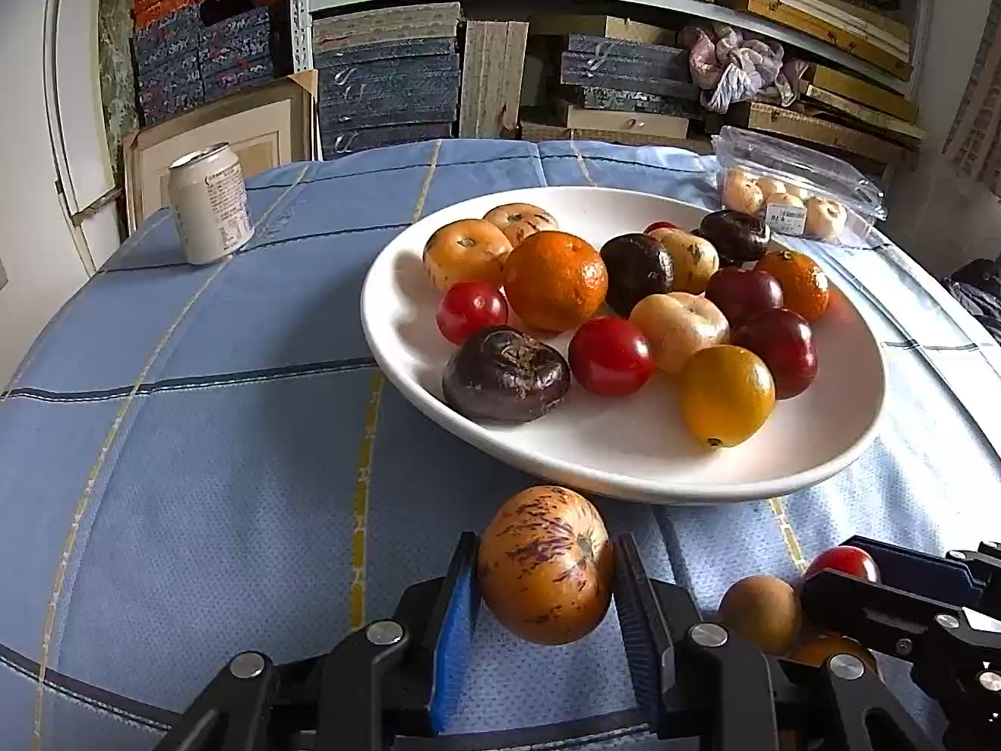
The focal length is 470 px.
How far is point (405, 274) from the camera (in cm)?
22.0
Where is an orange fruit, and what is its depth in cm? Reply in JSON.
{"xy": [556, 279], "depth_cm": 19.1}
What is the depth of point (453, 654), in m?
0.081
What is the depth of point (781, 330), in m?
0.176
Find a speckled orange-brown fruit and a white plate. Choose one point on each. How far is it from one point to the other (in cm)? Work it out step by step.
Speckled orange-brown fruit: pixel (544, 553), depth ≈ 10.2 cm
White plate: pixel (632, 446), depth ≈ 17.4 cm
Gap across the image ≈ 3.8 cm
Depth gap = 17.4 − 10.2 = 7.2 cm
Total distance = √(gap across the image² + depth gap²) = √(3.8² + 7.2²) = 8.1 cm
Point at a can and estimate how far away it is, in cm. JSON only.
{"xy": [206, 186], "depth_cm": 23.8}
